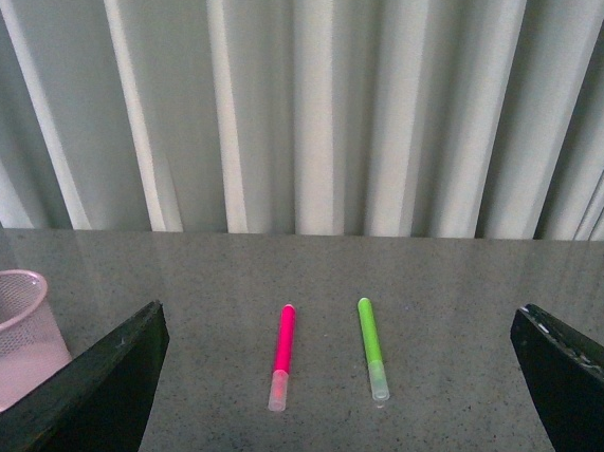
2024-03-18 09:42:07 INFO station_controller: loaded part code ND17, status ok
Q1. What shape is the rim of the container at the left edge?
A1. Round

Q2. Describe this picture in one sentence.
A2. Two slim pen-like sticks, one pink and one green, lie on a dark grey surface in front of a pale pleated backdrop, with a light pink container at the left and black gripper parts at both lower sides.

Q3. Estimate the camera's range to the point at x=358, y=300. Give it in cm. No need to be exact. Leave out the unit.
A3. 52

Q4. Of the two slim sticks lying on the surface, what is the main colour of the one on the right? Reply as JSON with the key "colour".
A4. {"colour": "green"}

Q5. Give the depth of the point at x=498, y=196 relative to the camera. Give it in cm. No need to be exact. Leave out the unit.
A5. 63

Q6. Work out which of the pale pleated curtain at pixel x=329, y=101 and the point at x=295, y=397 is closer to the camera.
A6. point at x=295, y=397

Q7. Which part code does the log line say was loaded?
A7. ND17

